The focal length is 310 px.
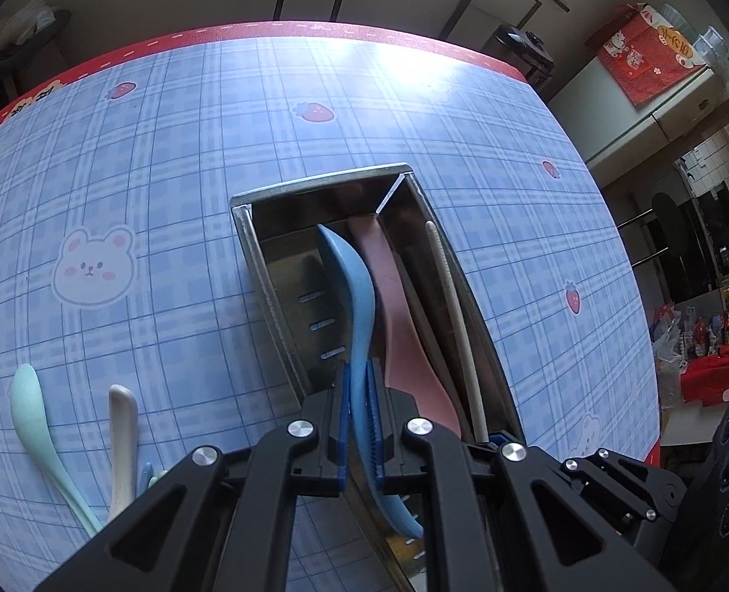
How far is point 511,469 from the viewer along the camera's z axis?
2.34 inches

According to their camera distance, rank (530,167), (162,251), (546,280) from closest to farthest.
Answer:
1. (162,251)
2. (546,280)
3. (530,167)

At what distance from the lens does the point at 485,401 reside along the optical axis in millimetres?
149

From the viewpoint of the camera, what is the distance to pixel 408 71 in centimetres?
25.7

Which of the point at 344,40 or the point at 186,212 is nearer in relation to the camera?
the point at 186,212

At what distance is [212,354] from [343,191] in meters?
0.106

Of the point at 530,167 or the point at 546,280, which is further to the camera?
the point at 530,167

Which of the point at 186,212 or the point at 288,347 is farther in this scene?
the point at 186,212

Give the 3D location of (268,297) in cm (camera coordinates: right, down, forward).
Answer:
(-3.8, 0.0, 11.7)

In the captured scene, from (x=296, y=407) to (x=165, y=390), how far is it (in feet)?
0.229

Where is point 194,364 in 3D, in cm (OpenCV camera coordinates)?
(-8.5, 3.5, 13.5)

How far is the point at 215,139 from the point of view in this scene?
0.170 metres

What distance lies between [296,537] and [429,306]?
0.151m

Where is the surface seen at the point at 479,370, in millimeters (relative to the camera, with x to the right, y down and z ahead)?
(59, 38, 148)

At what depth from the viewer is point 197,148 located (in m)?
0.165

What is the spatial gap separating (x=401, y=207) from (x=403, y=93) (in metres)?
0.160

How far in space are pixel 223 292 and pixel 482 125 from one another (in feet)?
0.941

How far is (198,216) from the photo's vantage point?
0.155 m

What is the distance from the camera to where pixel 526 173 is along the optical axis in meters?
0.265

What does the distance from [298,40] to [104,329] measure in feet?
1.012

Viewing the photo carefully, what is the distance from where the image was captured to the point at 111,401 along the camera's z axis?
10.3 centimetres

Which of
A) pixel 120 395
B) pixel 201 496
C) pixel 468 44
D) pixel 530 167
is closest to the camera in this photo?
pixel 201 496

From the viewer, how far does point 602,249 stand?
287 millimetres
